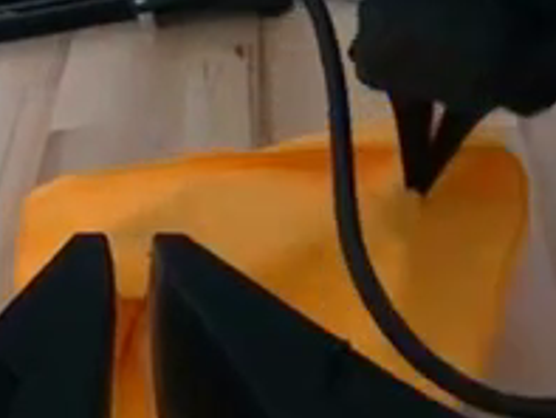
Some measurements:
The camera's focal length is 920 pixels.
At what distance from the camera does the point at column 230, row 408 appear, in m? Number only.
0.077
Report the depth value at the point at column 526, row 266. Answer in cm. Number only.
46.3
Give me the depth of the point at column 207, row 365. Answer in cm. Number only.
8.2
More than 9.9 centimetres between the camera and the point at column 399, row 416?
no
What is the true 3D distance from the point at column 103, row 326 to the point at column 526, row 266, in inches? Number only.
15.9
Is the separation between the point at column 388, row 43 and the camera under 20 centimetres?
no
